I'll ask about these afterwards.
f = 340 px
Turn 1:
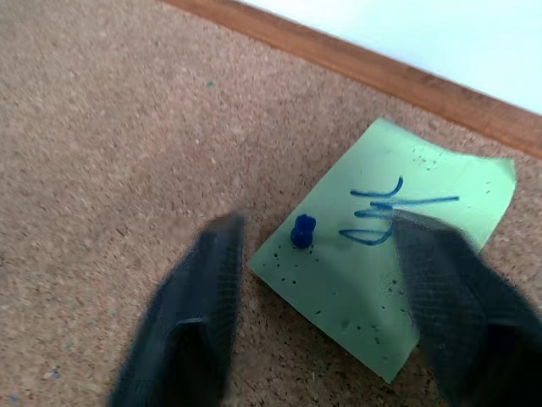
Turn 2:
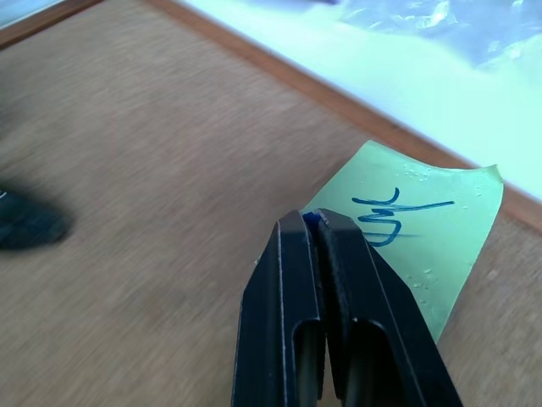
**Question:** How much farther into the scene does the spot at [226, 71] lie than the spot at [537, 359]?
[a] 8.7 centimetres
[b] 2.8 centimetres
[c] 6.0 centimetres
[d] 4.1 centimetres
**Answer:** a

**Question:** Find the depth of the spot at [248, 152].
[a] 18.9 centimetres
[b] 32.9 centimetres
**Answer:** a

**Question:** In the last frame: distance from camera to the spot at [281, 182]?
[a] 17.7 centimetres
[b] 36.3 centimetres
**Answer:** a

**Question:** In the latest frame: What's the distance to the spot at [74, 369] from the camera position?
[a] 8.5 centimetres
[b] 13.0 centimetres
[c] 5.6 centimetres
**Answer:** b

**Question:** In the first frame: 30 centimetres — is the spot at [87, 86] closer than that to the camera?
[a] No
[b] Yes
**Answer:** b

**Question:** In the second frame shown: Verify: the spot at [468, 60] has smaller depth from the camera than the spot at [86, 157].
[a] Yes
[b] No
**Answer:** b

